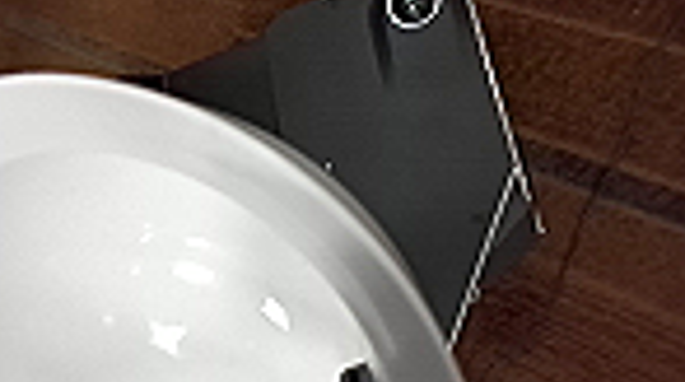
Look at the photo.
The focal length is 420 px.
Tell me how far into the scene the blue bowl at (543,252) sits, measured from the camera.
Blue bowl not visible
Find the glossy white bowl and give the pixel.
(142,272)
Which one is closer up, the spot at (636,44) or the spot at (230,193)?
The spot at (230,193)
